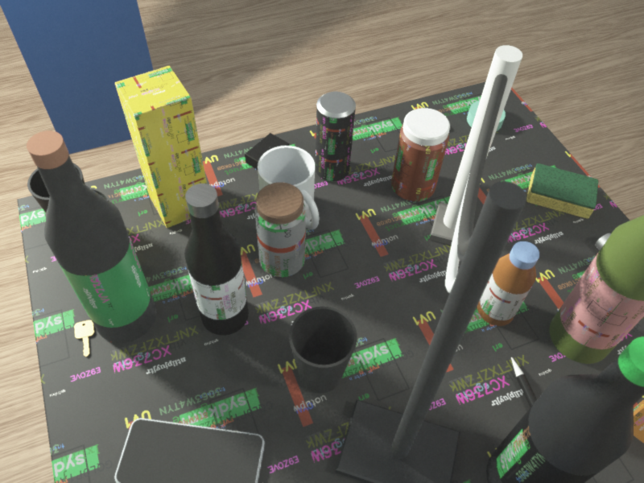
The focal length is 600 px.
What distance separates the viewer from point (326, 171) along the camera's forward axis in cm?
88.5

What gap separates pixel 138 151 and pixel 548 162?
618 millimetres

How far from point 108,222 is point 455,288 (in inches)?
14.42

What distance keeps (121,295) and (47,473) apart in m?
1.002

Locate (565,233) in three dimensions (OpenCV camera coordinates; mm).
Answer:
(349, -12, 860)

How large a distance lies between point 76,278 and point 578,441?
1.632 feet

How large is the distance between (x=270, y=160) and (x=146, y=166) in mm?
166

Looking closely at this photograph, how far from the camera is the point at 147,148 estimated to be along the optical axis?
72.1 cm

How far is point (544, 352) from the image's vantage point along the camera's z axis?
29.37 inches

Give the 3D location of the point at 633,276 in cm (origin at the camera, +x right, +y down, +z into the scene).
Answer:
(30.9, 3.5, 59.6)

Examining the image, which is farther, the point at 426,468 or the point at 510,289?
the point at 510,289

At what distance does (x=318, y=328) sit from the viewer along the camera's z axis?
27.23 inches

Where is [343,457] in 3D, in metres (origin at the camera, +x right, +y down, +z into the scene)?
(0.023, 0.233, 0.647)

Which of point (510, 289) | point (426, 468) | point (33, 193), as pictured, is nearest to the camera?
point (426, 468)

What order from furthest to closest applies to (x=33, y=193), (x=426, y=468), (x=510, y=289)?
(x=33, y=193) → (x=510, y=289) → (x=426, y=468)

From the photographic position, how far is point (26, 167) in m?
2.000

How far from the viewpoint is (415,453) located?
25.66 inches

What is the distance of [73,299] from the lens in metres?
0.770

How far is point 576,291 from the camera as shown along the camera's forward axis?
2.262 ft

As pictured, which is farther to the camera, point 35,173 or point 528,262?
point 35,173

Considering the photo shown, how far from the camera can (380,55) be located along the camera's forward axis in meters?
2.420

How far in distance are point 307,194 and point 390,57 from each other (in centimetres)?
179.3
